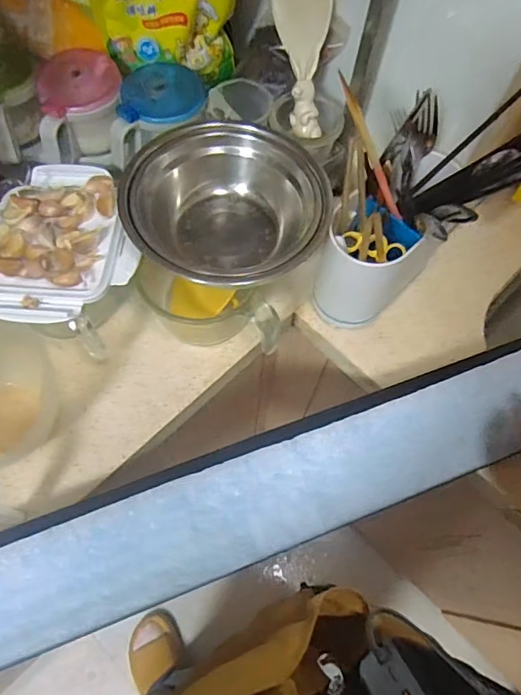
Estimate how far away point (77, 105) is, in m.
0.507
